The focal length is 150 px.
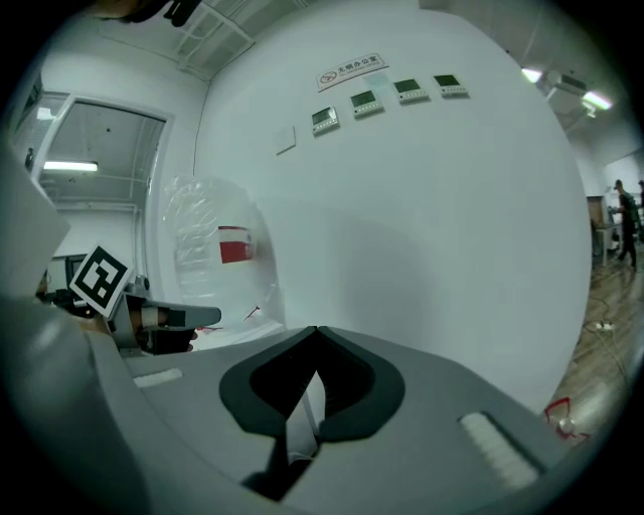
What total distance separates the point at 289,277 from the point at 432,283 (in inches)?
15.11

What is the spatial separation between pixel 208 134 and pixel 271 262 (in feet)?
3.375

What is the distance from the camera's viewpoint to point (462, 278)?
0.829 ft

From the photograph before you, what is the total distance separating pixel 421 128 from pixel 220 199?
0.535m

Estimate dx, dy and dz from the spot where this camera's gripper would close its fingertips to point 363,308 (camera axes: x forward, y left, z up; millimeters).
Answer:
(256, -113, -82)

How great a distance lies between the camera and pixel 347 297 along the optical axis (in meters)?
0.380

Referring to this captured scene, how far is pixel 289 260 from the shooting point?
0.457 meters

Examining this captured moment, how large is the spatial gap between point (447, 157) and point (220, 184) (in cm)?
57.2

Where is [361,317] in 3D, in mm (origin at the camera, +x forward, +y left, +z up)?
(366, -103, -161)

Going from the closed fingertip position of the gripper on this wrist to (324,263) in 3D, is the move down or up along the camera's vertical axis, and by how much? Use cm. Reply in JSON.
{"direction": "up", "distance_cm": 3.1}

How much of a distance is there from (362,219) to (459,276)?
0.250m

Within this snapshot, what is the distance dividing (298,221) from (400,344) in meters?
0.429

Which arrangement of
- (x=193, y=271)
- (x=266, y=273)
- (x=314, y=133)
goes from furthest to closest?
(x=266, y=273), (x=314, y=133), (x=193, y=271)

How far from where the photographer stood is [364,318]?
36.2 centimetres

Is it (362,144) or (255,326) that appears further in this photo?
(255,326)

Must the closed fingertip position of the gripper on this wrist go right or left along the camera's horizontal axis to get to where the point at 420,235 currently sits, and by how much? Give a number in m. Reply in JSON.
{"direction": "right", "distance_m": 0.217}

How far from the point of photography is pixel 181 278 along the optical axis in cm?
31.8

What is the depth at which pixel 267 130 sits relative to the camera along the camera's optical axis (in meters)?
0.464

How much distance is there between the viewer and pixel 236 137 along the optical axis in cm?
55.2

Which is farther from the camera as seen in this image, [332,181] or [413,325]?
[332,181]

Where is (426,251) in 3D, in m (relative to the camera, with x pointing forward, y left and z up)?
(0.287, -0.223, 0.006)

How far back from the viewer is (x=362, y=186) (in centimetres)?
33.8

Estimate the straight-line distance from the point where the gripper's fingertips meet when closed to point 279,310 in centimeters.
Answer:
43.3

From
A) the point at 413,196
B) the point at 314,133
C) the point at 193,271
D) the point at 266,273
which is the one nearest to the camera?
the point at 413,196

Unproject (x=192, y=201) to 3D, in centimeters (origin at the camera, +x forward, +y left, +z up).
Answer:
(31.1, 33.2, 13.7)

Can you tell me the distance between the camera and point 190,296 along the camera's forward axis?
0.327 m

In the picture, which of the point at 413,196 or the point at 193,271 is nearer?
the point at 413,196
